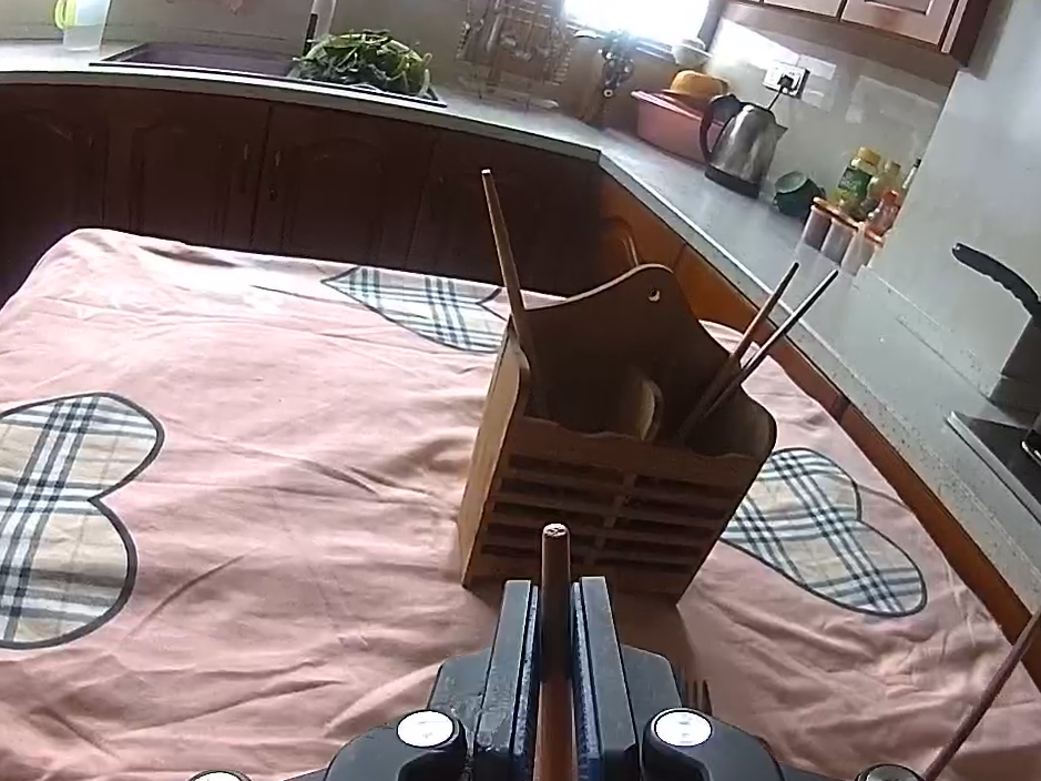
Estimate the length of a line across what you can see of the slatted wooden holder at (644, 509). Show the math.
Real size ≈ 17.8 cm
Edge pixels: (609, 579), (631, 270)
Apparent size = √((631 − 609)² + (579 − 270)²) = 310 px
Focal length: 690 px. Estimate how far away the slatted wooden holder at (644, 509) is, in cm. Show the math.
Distance from the camera = focal length × real size ÷ apparent size = 690 × 17.8 ÷ 310 = 39.6 cm
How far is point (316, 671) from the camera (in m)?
0.301
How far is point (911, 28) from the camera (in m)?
0.929
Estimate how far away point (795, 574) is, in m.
0.482
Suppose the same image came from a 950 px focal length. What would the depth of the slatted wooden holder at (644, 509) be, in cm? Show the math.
Distance from the camera = focal length × real size ÷ apparent size = 950 × 17.8 ÷ 310 = 54.5 cm
